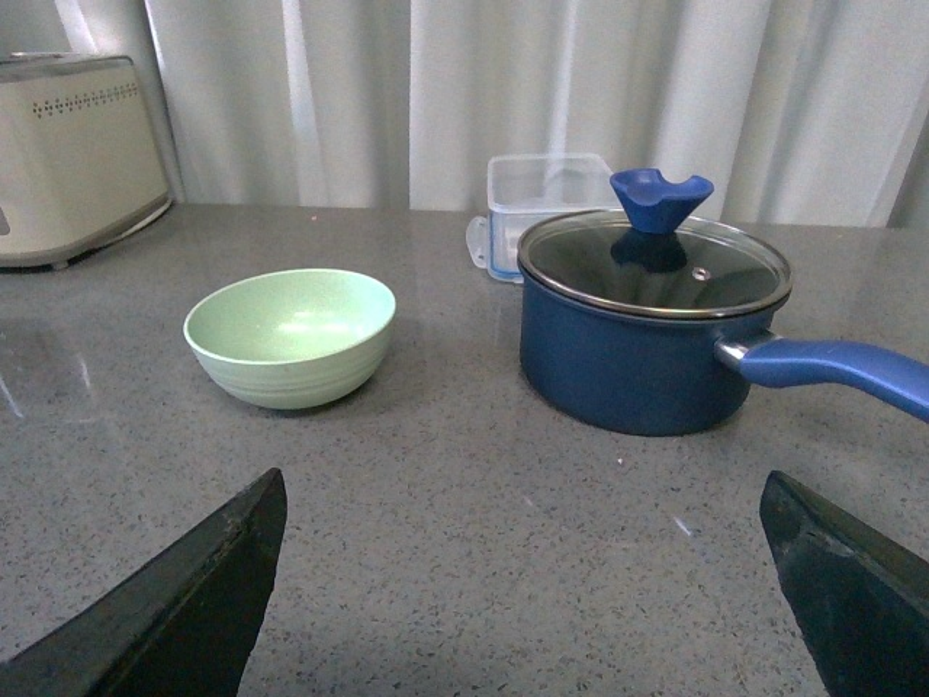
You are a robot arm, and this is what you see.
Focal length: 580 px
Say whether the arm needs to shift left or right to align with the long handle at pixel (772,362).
Pretty sure it's right.
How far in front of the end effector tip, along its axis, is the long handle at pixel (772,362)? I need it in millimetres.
168mm or so.
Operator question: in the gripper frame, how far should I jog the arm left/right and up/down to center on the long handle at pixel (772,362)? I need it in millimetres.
Move the gripper 143mm right and 75mm down.
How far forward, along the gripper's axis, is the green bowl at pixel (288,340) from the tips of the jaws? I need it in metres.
It's 0.302m.
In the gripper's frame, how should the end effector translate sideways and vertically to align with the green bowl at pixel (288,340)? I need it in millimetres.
Shift 141mm left and 136mm down.
